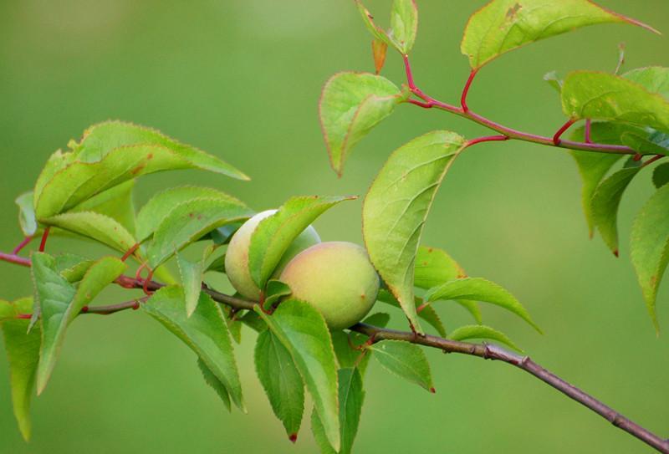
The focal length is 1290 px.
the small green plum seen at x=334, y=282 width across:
3.1 cm
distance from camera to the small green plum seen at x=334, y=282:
43.0 cm
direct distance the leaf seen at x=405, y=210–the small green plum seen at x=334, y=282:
3.6 cm
